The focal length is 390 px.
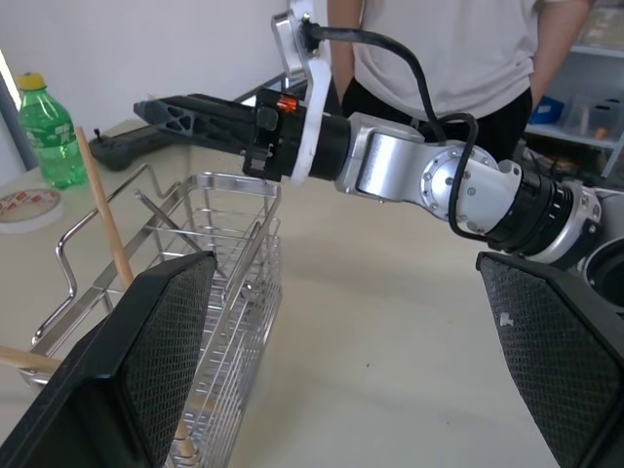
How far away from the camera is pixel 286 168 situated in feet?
0.831

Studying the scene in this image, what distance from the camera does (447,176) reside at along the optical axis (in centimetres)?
25.5

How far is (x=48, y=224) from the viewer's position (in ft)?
1.654

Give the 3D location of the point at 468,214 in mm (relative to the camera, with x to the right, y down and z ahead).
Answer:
(107, -15, 263)

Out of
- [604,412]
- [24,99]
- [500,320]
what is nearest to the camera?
[604,412]

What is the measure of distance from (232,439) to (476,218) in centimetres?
23.6

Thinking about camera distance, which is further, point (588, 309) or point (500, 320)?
point (500, 320)

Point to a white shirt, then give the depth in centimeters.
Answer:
(439, 49), 80.3 centimeters

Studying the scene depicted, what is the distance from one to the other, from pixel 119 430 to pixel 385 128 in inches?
9.32

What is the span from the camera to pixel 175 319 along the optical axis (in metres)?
0.075

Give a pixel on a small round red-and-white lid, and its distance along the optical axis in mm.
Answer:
(15, 206), 516 mm

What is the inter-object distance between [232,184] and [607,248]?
27.0 centimetres

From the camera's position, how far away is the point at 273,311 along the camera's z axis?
377mm

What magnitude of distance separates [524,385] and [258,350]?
0.929 ft

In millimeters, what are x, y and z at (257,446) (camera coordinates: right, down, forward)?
(-40, 155, 284)

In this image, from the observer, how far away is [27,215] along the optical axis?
500mm

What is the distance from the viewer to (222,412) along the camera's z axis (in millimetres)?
282

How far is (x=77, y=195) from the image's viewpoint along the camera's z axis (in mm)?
566
